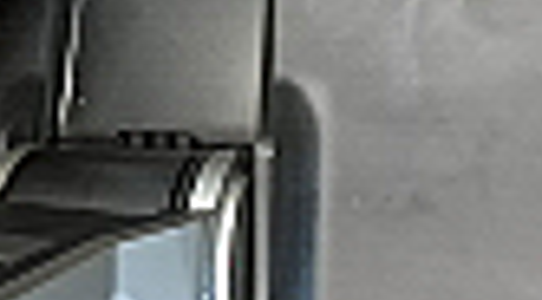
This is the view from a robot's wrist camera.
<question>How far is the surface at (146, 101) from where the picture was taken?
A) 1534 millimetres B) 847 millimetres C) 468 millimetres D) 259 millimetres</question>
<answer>C)</answer>
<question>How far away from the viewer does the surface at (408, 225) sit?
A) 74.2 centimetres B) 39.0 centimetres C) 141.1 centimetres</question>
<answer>B)</answer>
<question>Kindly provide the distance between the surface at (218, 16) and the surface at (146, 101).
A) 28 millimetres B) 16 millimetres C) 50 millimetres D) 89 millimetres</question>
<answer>D)</answer>
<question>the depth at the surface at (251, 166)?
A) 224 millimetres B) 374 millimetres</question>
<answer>B)</answer>
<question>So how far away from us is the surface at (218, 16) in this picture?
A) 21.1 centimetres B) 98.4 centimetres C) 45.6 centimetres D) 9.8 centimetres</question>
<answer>C)</answer>
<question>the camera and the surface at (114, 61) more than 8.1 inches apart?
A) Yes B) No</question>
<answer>A)</answer>
